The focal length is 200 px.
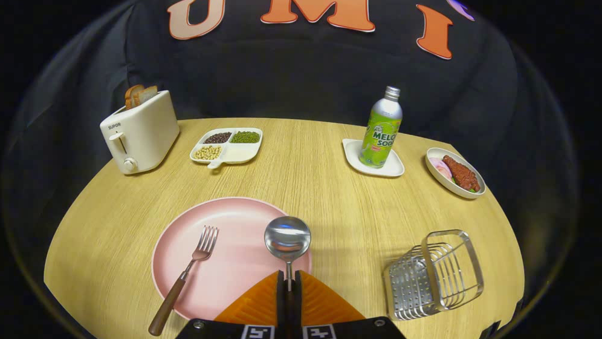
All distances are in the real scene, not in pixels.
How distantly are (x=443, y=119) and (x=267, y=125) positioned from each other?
2.261 feet

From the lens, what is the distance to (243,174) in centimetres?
36.6

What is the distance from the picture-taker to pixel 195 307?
146 mm

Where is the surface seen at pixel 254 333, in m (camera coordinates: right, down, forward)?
(-0.017, 0.074, 0.050)

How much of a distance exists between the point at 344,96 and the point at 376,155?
1.157ft

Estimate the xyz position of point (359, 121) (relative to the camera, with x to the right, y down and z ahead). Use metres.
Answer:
(0.215, -0.203, 0.688)

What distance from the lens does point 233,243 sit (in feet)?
0.767

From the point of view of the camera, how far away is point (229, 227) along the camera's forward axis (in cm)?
25.3

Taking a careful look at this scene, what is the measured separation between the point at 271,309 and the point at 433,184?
444mm

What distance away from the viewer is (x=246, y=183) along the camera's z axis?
13.63 inches

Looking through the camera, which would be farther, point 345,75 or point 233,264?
point 345,75

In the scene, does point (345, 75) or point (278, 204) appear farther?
point (345, 75)

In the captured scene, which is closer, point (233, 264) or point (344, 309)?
point (344, 309)

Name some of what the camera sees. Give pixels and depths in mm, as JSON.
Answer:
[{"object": "wooden table", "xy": [321, 178], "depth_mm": 371}, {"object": "pink plate", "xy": [230, 257], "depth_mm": 216}, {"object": "spoon", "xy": [288, 239], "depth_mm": 144}]

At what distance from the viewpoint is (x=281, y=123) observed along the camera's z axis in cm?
57.8

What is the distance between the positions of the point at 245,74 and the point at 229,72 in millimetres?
60

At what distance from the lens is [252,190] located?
1.084ft

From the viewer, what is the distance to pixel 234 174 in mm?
366
